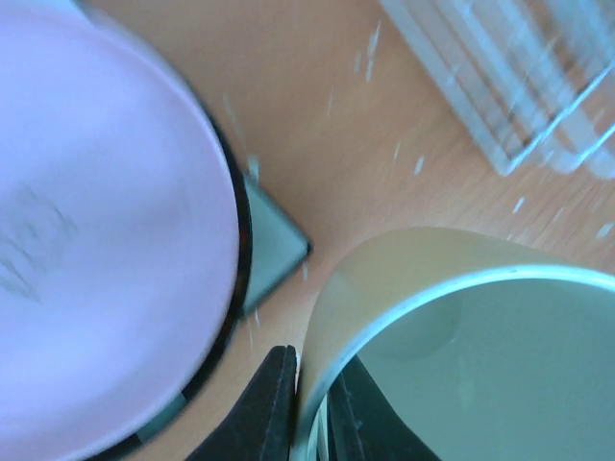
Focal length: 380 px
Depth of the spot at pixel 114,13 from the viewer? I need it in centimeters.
That's 22.0 centimeters.

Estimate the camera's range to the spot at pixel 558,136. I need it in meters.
Close to 0.274 meters.

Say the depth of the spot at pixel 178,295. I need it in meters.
It's 0.183 meters away.

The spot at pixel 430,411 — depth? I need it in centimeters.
It's 14.2 centimeters away.

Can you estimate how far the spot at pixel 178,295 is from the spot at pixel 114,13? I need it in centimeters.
That's roughly 17.2 centimeters.

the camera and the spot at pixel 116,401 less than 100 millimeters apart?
No

